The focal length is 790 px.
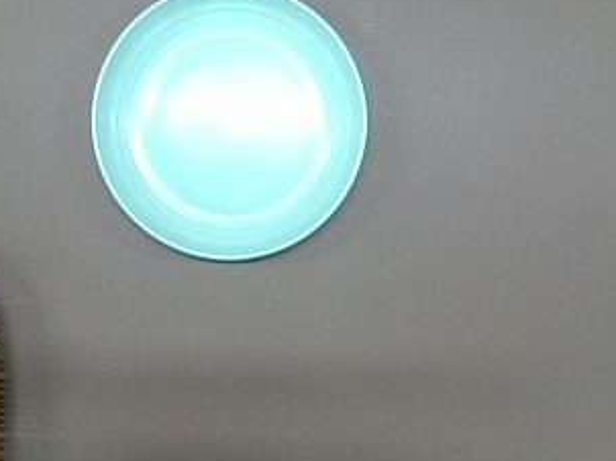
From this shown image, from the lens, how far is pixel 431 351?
602mm

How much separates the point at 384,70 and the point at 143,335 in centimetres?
26.8

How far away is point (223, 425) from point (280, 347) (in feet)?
0.242

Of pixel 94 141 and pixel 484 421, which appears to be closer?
pixel 94 141

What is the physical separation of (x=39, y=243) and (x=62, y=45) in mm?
148

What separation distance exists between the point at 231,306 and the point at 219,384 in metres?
0.060

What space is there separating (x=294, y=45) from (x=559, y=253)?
25.2cm

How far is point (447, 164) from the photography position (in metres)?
0.599

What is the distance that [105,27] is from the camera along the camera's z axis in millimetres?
583

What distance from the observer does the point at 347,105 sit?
57.9cm

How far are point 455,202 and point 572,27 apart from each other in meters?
0.156

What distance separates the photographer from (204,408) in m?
0.595

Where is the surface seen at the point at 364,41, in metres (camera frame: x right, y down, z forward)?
(0.041, -0.139, 0.593)

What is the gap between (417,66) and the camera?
596mm

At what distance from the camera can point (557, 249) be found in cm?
60.5

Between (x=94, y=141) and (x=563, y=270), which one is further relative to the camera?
(x=563, y=270)

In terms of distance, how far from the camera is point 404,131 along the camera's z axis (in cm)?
59.7

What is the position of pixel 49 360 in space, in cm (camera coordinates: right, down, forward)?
(-19.6, 9.8, 58.9)

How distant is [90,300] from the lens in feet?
1.932

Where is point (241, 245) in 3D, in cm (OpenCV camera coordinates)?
(-4.9, 1.1, 57.7)
